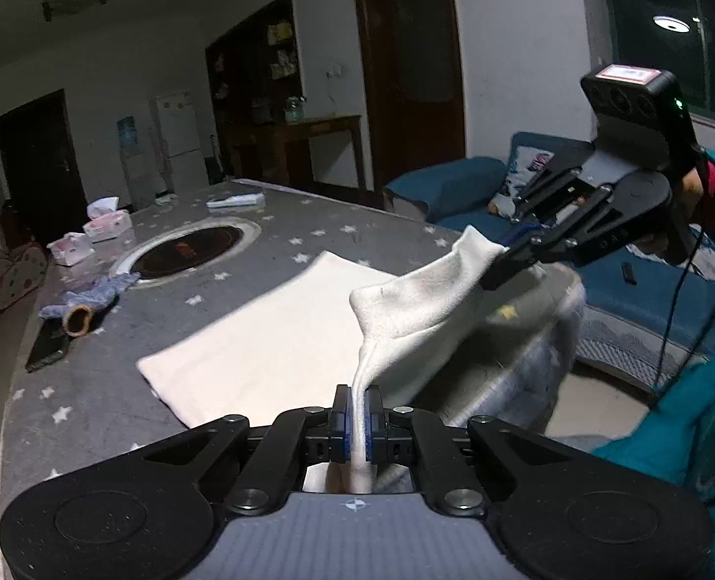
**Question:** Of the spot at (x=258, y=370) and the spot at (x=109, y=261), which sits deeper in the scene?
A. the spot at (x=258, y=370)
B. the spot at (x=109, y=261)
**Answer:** B

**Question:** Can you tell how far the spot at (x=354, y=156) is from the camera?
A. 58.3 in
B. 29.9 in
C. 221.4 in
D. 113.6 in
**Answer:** D

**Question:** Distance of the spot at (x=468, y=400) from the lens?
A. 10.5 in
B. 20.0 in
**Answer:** A

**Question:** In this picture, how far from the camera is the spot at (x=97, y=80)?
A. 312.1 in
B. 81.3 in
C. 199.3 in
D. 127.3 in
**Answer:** D

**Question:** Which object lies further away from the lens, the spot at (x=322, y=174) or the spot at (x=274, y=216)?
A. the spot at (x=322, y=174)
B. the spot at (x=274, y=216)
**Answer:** A

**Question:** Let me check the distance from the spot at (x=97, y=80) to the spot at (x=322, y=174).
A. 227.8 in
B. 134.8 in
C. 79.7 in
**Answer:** B

